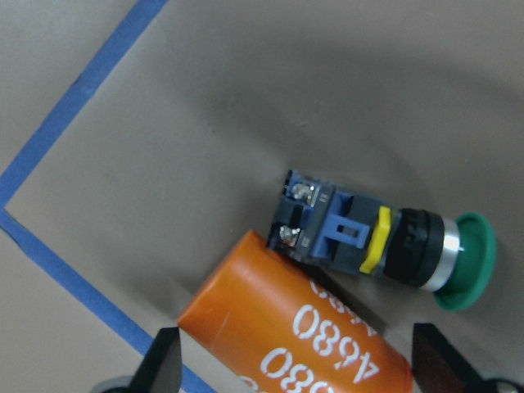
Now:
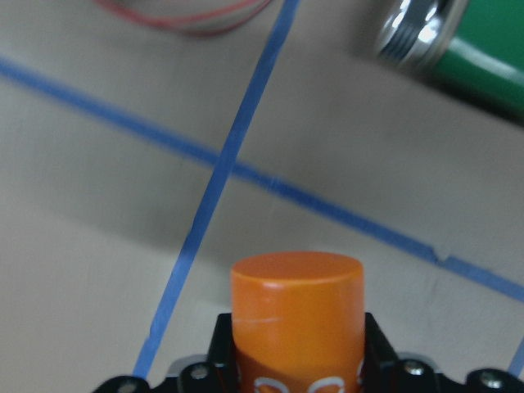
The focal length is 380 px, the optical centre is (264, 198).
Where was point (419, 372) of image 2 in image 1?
on the gripper
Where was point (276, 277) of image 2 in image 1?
moved
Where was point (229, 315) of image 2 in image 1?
on the gripper
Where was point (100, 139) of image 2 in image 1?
out of view
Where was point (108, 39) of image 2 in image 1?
out of view
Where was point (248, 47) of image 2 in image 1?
out of view
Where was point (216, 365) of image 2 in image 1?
on the gripper
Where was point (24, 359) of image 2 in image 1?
out of view
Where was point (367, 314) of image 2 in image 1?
on the gripper
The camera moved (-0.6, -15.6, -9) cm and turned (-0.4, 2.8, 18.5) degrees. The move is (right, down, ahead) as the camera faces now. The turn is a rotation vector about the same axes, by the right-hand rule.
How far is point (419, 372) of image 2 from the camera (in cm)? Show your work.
Match in image 1: it moves with the camera, so can't triangulate
Estimated depth ~ 10.8 cm
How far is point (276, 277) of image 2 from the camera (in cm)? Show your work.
Match in image 1: it moved, so can't triangulate
Estimated depth ~ 11.8 cm
